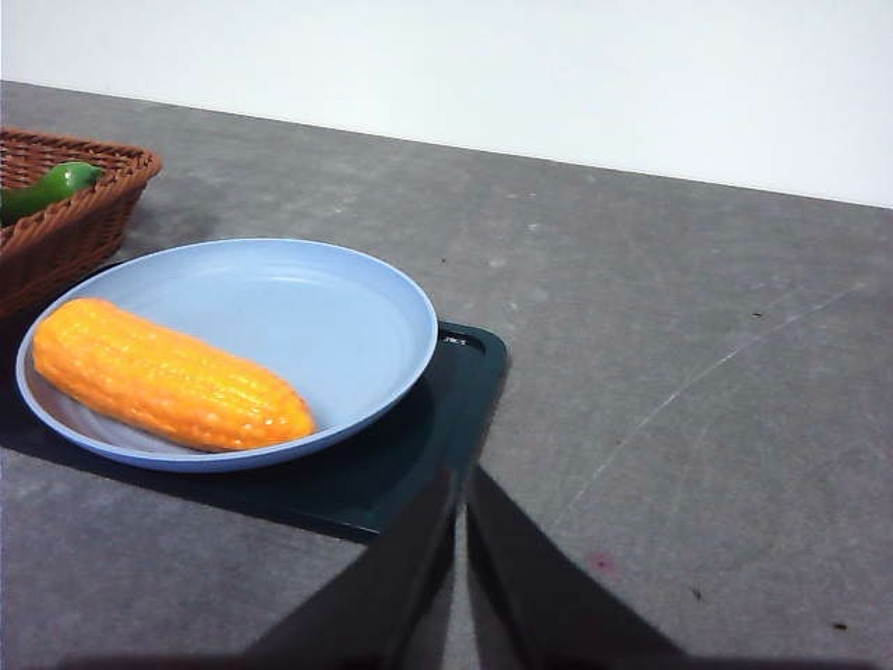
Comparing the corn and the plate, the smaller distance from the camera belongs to the corn.
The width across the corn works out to 1.7 in.
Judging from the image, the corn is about 5.0 in long.
